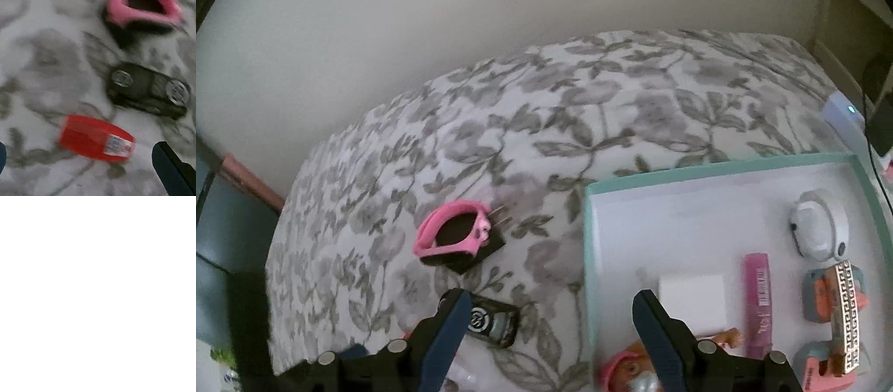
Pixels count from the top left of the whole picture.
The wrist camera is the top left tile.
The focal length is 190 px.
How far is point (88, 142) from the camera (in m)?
0.124
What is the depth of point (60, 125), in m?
0.143
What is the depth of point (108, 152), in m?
0.124
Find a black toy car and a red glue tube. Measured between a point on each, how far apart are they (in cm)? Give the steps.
Black toy car: pixel (148, 89), depth: about 13.0 cm
Red glue tube: pixel (96, 140), depth: about 12.4 cm
Gap in the image plane: about 5.2 cm
Depth gap = 13.0 - 12.4 = 0.6 cm
Total distance = sqrt(gap in the image plane^2 + depth gap^2) = sqrt(5.2^2 + 0.6^2) = 5.2 cm
